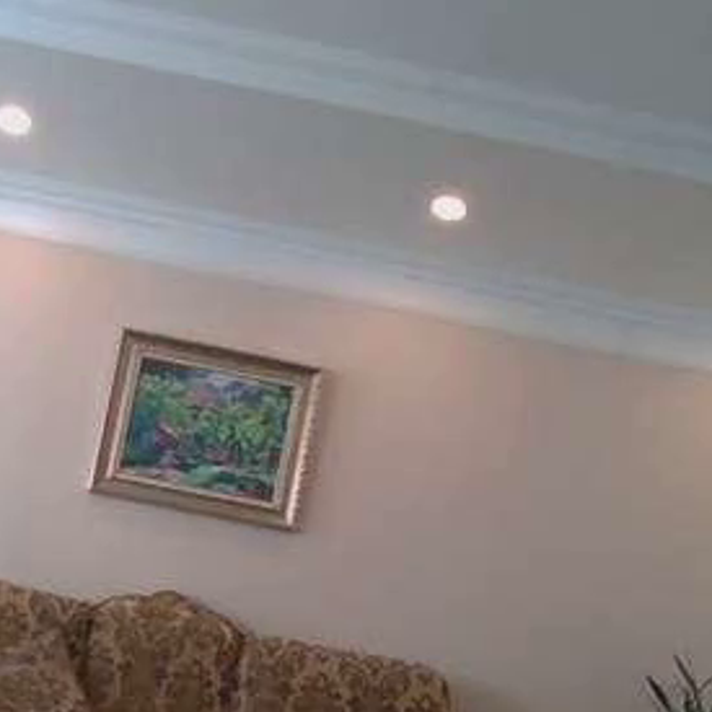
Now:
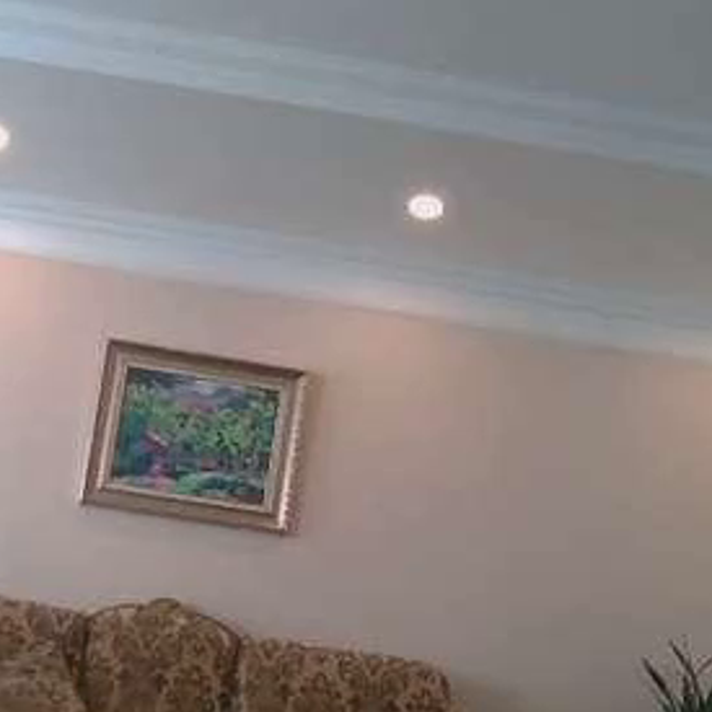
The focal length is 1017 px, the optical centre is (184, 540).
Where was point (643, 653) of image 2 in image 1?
[646, 667]
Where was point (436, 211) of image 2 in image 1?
[459, 212]
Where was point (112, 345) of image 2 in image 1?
[127, 335]
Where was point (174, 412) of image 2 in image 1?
[187, 404]
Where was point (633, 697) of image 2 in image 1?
[634, 709]
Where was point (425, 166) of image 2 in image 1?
[449, 168]
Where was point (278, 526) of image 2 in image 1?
[285, 523]
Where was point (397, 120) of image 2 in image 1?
[423, 121]
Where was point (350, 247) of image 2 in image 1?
[371, 244]
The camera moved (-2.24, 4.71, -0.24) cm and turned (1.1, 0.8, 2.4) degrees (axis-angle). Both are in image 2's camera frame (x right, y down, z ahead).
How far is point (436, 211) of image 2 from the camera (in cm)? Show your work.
In image 1: (459, 212)
Lens distortion: small
With the camera's turn undone = (459, 212) rotated by (-1.1, -0.8, -2.4) degrees = (429, 224)
Parallax in y = 224 − 211 = 13 px
Pixels from centre = 224 − 540 = -316 px
Depth = (focal length × move down − pixels from centre × move ahead) ÷ parallax = (1017 × 4.71 − (-316) × (-0.24)) ÷ 13 = (4790.07 − 75.84) ÷ 13 = 4714.23 ÷ 13 = 362.6 cm
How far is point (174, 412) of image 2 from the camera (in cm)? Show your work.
In image 1: (187, 404)
Lens distortion: small
With the camera's turn undone = (187, 404) rotated by (-1.1, -0.8, -2.4) degrees = (168, 424)
Parallax in y = 424 − 412 = 12 px
Pixels from centre = 424 − 540 = -116 px
Depth = (focal length × move down − pixels from centre × move ahead) ÷ parallax = (1017 × 4.71 − (-116) × (-0.24)) ÷ 12 = (4790.07 − 27.84) ÷ 12 = 4762.23 ÷ 12 = 396.9 cm
